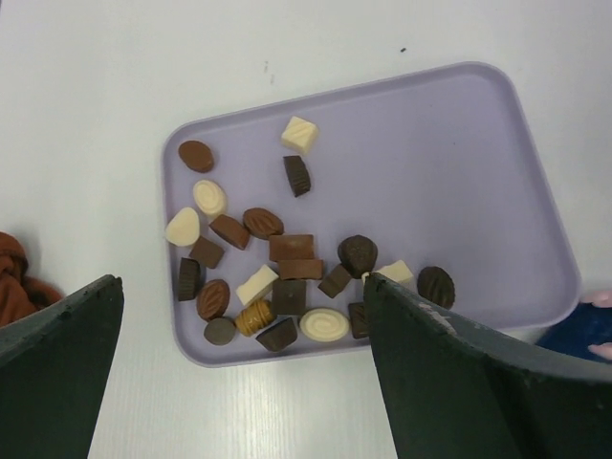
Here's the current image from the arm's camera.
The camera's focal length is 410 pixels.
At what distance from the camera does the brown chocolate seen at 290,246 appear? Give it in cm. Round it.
About 33 centimetres from the camera.
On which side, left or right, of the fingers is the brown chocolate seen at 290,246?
Right for the brown chocolate seen at 290,246.
